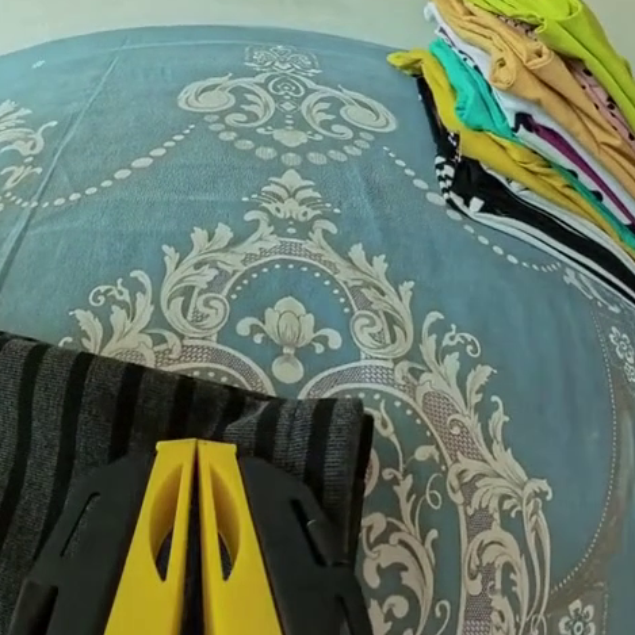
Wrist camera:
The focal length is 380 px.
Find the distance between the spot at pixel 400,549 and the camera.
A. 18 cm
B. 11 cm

A. 18 cm

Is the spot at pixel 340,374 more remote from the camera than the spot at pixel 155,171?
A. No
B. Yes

A. No

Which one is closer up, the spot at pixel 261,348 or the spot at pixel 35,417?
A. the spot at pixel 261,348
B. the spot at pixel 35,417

B. the spot at pixel 35,417

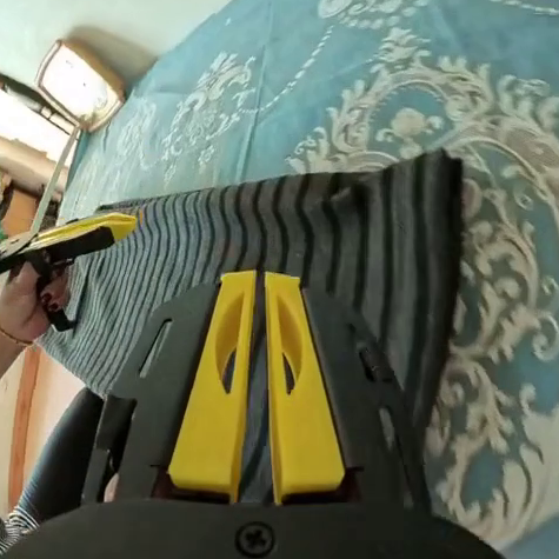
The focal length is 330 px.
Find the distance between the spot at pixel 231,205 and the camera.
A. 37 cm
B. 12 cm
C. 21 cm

A. 37 cm

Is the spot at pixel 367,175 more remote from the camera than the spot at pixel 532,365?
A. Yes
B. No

A. Yes

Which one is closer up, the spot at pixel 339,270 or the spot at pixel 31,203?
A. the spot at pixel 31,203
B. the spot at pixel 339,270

B. the spot at pixel 339,270

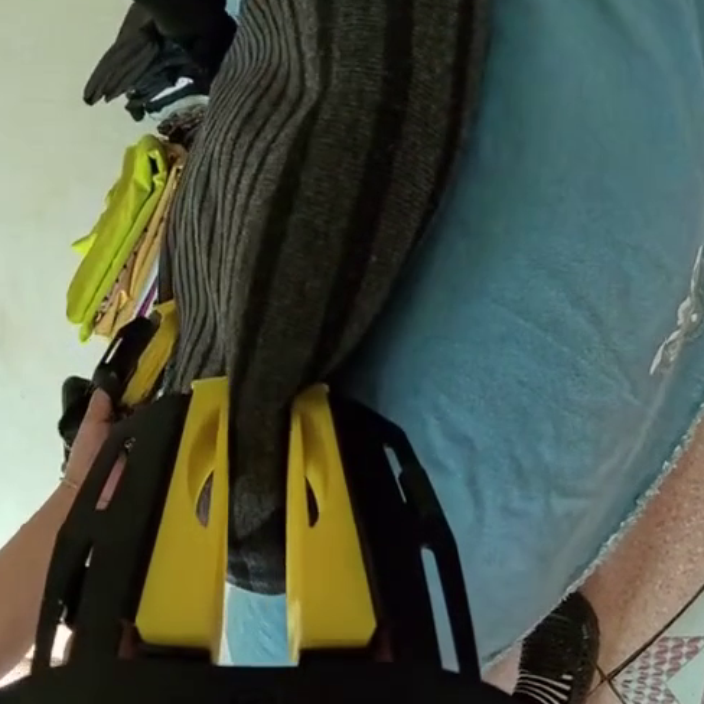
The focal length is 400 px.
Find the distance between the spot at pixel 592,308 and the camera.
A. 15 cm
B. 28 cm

A. 15 cm

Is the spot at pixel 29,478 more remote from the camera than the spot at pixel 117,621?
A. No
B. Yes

B. Yes

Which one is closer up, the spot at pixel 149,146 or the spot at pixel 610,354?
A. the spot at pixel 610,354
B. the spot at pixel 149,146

A. the spot at pixel 610,354

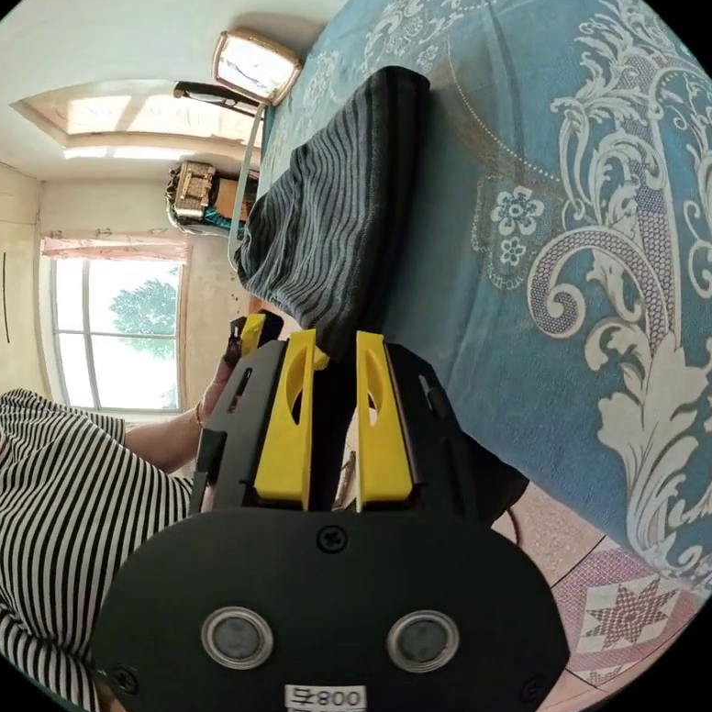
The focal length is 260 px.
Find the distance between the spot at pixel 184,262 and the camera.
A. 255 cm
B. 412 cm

A. 255 cm

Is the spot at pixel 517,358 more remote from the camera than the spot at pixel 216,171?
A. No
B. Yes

A. No

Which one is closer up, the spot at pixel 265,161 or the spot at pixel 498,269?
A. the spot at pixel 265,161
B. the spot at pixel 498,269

B. the spot at pixel 498,269

